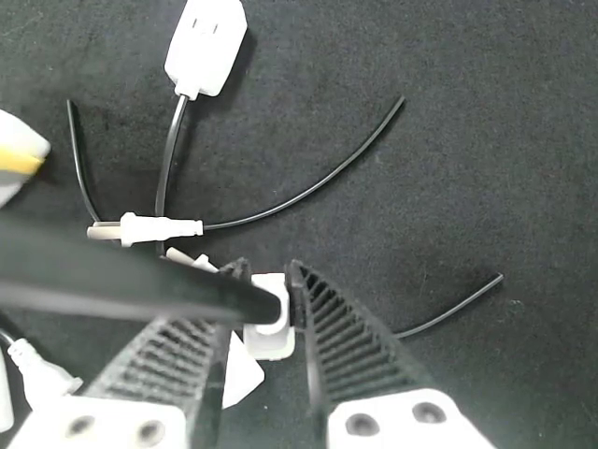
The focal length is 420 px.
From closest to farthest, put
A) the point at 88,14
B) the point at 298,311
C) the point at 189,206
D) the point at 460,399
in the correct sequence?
1. the point at 298,311
2. the point at 460,399
3. the point at 189,206
4. the point at 88,14

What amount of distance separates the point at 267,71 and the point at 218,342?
0.177 meters

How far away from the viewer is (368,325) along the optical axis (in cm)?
10.0

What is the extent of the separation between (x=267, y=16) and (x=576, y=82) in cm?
17.1

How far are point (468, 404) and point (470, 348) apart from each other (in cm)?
2.5

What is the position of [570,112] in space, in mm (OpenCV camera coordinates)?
(143, -55, 220)

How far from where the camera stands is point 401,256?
0.211m

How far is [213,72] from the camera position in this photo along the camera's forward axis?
220 millimetres

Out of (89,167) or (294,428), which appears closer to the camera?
(294,428)

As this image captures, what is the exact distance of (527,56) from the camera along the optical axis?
22.8 cm

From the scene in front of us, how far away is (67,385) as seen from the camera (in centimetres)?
19.7

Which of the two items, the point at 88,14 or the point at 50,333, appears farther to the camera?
the point at 88,14

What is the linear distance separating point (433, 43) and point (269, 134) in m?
0.102

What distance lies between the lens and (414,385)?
8.3cm

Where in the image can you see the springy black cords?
(322, 183)

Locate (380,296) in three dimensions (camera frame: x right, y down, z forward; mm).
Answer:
(43, 38, 208)

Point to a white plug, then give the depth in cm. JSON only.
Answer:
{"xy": [272, 335], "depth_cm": 11.6}

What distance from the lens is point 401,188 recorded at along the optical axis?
0.218 m

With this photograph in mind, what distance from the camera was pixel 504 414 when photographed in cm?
19.4
